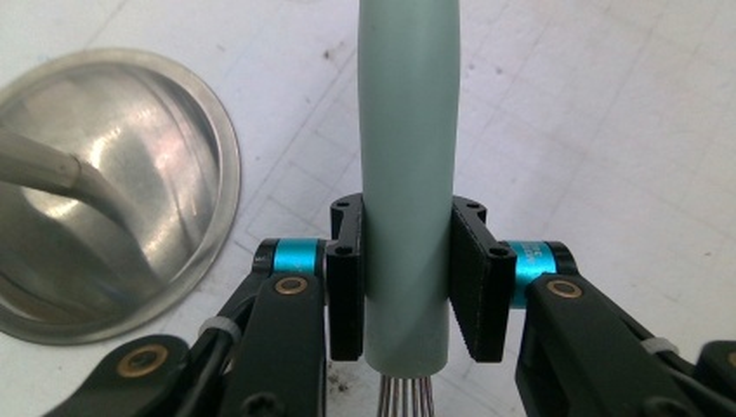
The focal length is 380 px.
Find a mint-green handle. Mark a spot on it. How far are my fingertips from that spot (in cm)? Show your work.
Where the fingertips would meet: at (400, 233), depth ≈ 11.4 cm
Mint-green handle: at (410, 28), depth ≈ 7.6 cm
Forward = object depth - fingertip depth = 7.6 - 11.4 = -3.8 cm
Right of the fingertips ≈ -0.1 cm
Down from the fingertips ≈ -4.4 cm
Straight-line distance = sqrt(forward^2 + right^2 + down^2) = sqrt((-3.8)^2 + (-0.1)^2 + (-4.4)^2) = 5.8 cm
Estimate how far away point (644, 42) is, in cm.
19.3
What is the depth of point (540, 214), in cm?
17.7
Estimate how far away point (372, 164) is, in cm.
8.9
